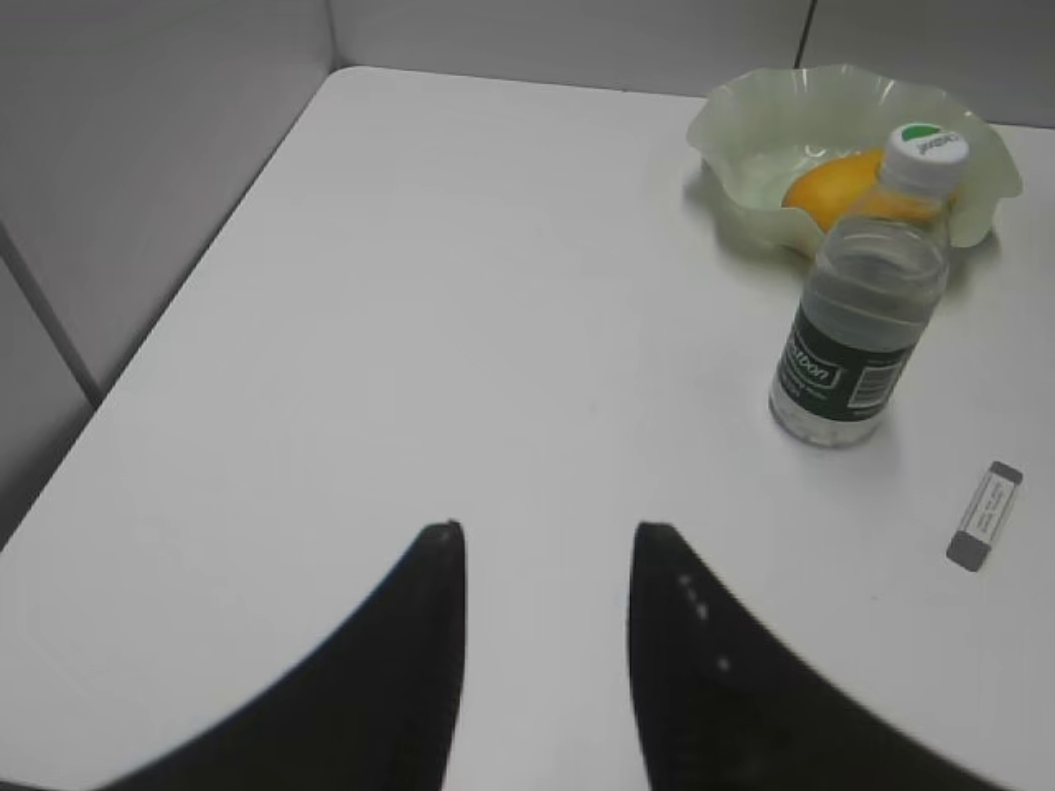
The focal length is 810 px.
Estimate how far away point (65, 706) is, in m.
0.345
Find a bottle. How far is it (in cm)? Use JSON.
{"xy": [874, 289], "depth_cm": 36.5}
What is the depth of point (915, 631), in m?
0.369
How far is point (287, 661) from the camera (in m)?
0.358
